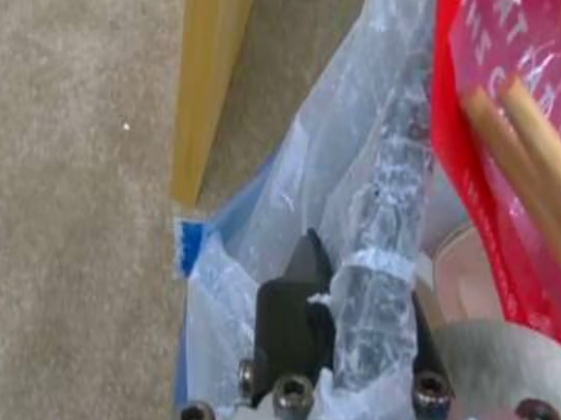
> Say the depth of the surface at (214, 53).
about 14.4 inches
> camera distance: the surface at (260, 27) less than the surface at (76, 313)?
no
> Any idea how far the surface at (168, 1) is from the surface at (267, 79)?
about 5.1 inches
